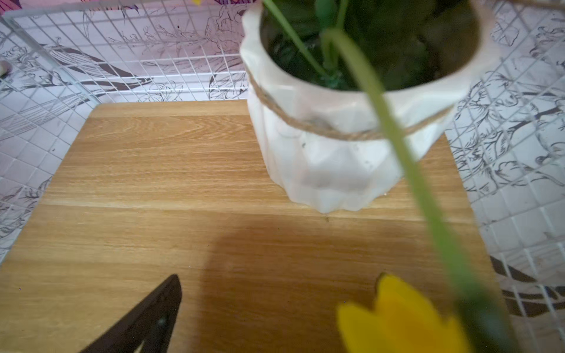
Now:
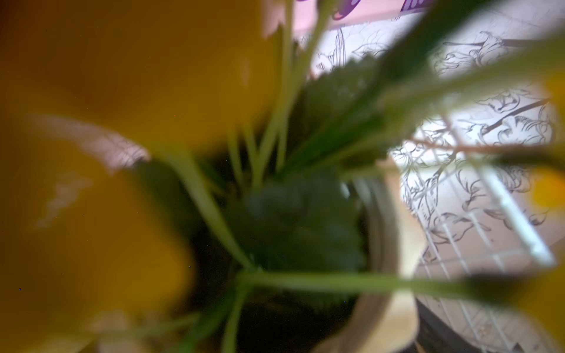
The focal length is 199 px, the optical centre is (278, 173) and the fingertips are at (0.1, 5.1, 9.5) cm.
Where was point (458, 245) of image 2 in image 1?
[522, 190]
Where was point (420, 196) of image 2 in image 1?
[489, 143]
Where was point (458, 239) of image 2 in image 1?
[522, 185]
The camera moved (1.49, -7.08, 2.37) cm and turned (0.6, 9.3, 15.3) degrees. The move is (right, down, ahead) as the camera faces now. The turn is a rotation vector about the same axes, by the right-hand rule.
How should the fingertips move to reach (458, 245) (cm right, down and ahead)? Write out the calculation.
Same point in image 1: (522, 190)
Lens distortion: small
Corrected for the turn = (522, 190) rotated by (-0.6, -9.3, -15.3) degrees = (451, 138)
Disparity in y = 138 - 245 = -107 px
Pixels from centre = 138 - 173 = -35 px
Depth = (focal length * move down - pixels from centre * move ahead) / disparity = (199 * (-7.08) - (-35) * 2.37) / (-107) = (-1408.92 - (-82.95)) / (-107) = -1325.97 / (-107) = 12.4 cm
Right of the camera: about 11.3 cm
Down from the camera: about 4.2 cm
From the fingertips = (right, down, depth) - fingertips = (11.3, 4.2, 12.4) - (0.1, 5.1, 9.5) = (11.2, -0.9, 2.9) cm
Between the fingers? no
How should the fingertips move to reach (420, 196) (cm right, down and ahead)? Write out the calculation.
Same point in image 1: (489, 143)
Lens distortion: small
Corrected for the turn = (489, 143) rotated by (-0.6, -9.3, -15.3) degrees = (418, 106)
Disparity in y = 106 - 196 = -90 px
Pixels from centre = 106 - 173 = -67 px
Depth = (focal length * move down - pixels from centre * move ahead) / disparity = (199 * (-7.08) - (-67) * 2.37) / (-90) = (-1408.92 - (-158.79)) / (-90) = -1250.13 / (-90) = 13.9 cm
Right of the camera = (x - centre x) * depth / focal length = (420 - 278) * 13.9 / 199 = 9.9 cm
Down from the camera = (y - centre y) * depth / focal length = (196 - 173) * 13.9 / 199 = 1.6 cm
From the fingertips = (right, down, depth) - fingertips = (9.9, 1.6, 13.9) - (0.1, 5.1, 9.5) = (9.8, -3.5, 4.4) cm
Between the fingers? no
